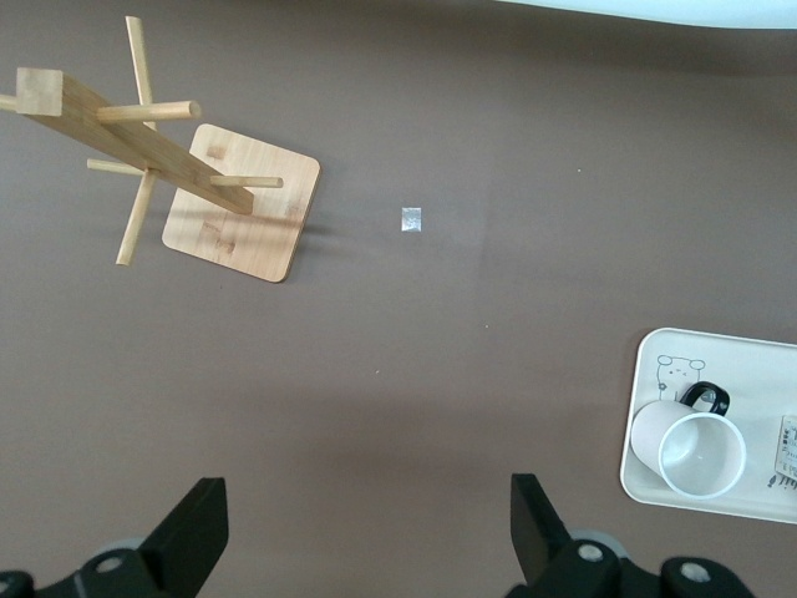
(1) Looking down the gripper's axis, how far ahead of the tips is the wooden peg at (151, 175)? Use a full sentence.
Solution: Counting only the direction the gripper points, the wooden peg at (151, 175) is ahead of the jaw tips by 9.0 inches.
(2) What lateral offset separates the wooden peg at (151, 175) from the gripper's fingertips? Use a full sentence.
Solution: The lateral move that lines the hand up with the wooden peg at (151, 175) is 7.4 inches left.
